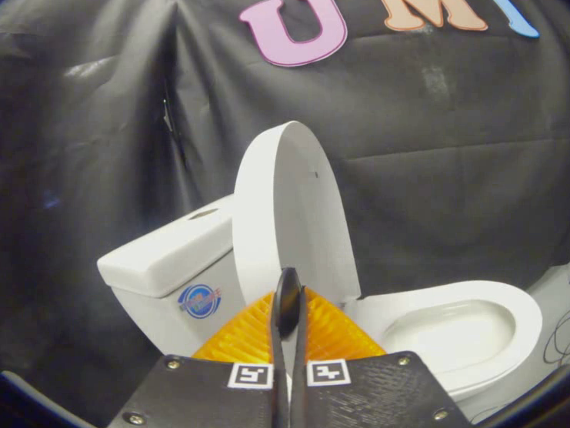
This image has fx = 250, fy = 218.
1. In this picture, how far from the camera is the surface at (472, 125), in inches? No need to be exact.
Close to 19 inches.
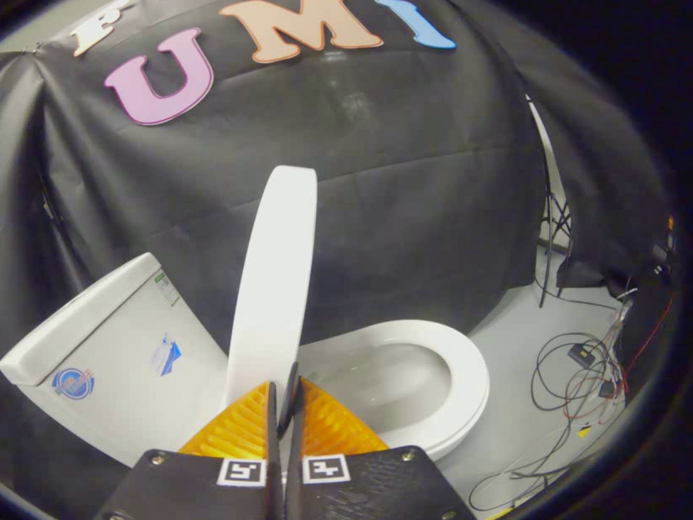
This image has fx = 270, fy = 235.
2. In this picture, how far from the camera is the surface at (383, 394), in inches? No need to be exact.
Close to 17 inches.
